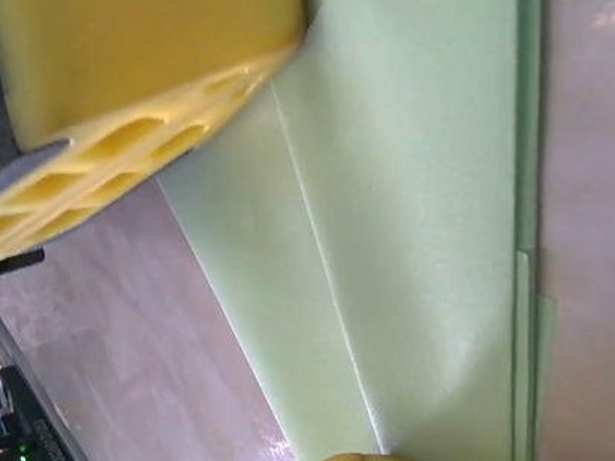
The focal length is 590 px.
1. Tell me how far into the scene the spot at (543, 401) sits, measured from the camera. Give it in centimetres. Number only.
6.4
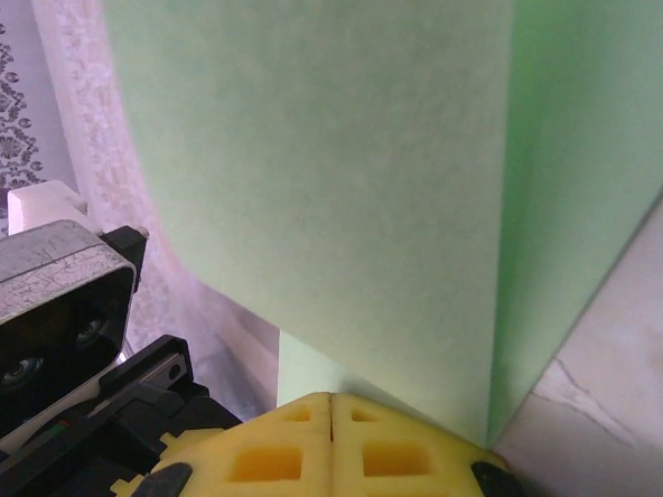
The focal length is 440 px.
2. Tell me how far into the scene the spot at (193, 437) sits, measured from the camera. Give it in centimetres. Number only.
13.6
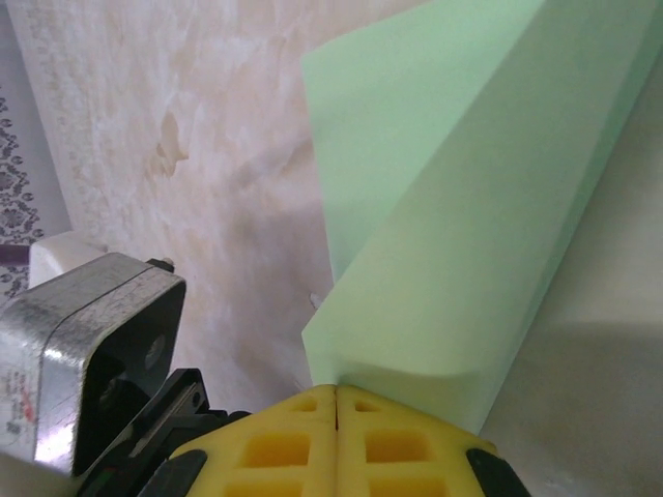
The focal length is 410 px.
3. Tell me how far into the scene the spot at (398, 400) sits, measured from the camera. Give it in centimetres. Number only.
8.6
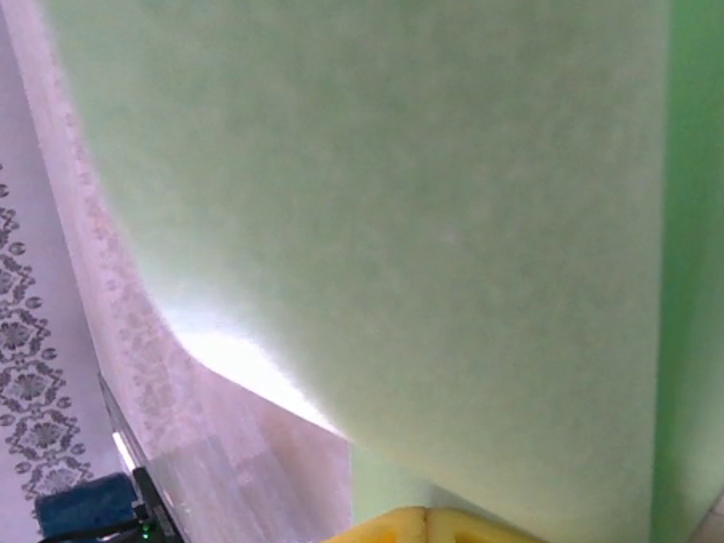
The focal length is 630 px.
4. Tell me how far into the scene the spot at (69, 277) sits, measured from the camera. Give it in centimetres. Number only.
70.2
